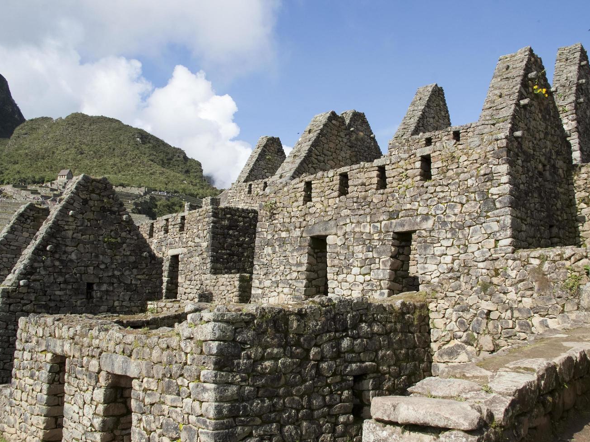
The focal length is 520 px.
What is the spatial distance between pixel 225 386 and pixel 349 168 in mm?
5990

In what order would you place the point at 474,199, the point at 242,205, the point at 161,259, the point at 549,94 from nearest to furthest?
the point at 474,199 < the point at 549,94 < the point at 161,259 < the point at 242,205

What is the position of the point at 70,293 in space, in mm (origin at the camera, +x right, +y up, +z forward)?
(-5128, -1663, 11839)

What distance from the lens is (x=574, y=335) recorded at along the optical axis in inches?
224

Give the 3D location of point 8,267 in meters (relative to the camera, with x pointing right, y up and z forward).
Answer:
(-8.22, -1.34, 14.93)

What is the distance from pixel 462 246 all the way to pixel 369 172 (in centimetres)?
242

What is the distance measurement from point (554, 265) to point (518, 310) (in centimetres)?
83

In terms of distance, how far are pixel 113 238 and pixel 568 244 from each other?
32.4 ft

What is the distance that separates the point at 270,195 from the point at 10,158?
263 ft

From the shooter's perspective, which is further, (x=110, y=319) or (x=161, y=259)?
(x=161, y=259)

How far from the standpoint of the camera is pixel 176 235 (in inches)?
603

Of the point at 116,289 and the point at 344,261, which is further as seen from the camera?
the point at 116,289

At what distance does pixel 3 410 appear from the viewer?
10.0m

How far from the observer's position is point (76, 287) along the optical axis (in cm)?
1192

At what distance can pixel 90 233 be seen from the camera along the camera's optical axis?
1218 cm

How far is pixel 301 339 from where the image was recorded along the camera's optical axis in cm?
600

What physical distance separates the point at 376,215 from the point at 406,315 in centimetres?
232

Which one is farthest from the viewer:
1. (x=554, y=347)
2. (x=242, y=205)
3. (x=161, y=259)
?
(x=242, y=205)

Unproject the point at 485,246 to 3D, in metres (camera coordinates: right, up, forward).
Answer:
(2.97, -0.40, 7.97)

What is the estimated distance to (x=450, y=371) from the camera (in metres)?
4.80

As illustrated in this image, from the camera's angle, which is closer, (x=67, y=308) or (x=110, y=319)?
(x=110, y=319)

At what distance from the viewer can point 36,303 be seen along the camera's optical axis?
456 inches

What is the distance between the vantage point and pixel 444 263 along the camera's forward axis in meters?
8.44
